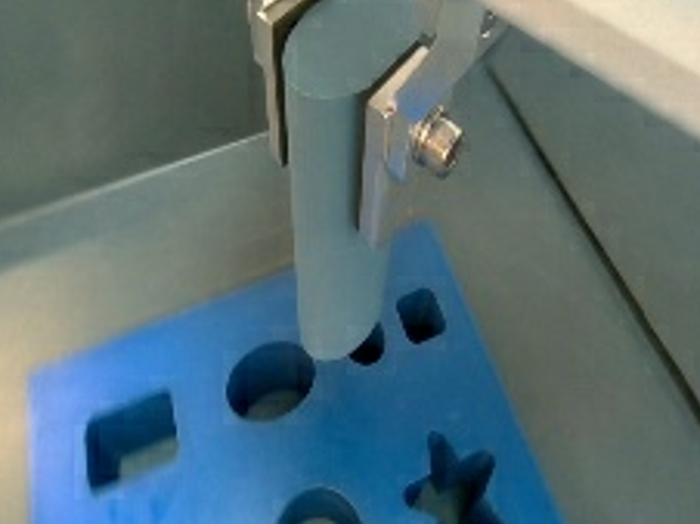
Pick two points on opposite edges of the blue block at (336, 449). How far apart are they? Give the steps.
Physical span ≈ 23.8 cm
Edge pixels: (32, 449), (528, 449)
Span in the image = 528 - 32 = 496 px
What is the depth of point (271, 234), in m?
0.344
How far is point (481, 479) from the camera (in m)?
0.236
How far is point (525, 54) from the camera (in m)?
0.380
